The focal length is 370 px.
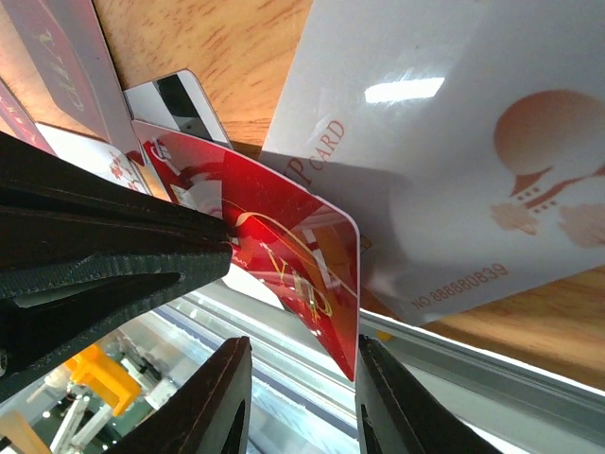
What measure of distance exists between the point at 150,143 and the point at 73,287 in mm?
48

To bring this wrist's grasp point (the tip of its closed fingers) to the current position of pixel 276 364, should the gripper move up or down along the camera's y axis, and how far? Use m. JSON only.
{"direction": "down", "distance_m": 0.036}

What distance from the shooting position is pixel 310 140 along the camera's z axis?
0.232ft

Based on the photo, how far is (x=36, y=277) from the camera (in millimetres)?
77

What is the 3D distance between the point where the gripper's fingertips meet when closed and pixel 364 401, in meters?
0.019

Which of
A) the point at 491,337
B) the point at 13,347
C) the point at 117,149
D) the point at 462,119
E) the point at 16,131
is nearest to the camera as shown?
the point at 462,119

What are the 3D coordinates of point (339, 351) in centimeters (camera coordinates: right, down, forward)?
(1.1, 3.5, 10.1)

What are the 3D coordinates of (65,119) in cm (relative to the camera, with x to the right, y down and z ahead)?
(-9.6, -4.3, 15.0)

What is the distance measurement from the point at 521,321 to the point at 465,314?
11 mm

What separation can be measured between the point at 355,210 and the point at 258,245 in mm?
41

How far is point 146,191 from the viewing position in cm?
14.6

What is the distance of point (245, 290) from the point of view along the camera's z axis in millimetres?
151

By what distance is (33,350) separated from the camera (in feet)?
0.331

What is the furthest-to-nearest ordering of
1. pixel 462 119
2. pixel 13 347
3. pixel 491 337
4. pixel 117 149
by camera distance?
pixel 117 149 → pixel 13 347 → pixel 491 337 → pixel 462 119

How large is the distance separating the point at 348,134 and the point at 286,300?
0.066 meters

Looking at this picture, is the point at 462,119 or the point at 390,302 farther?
the point at 390,302

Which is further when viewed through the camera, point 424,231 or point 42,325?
point 42,325

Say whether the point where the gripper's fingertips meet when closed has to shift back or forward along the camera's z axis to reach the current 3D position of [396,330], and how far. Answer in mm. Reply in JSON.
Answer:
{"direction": "forward", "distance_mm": 36}

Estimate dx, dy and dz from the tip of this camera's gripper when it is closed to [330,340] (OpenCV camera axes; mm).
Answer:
(8, -1, 8)

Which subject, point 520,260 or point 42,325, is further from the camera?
point 42,325

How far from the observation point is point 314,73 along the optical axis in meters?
0.060

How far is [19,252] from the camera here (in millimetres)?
74

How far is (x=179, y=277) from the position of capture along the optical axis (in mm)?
109

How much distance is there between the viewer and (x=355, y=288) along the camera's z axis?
0.081m

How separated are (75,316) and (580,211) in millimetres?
120

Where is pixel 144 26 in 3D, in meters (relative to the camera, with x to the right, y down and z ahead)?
(-0.034, -0.043, 0.081)

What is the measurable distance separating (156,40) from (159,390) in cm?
86.3
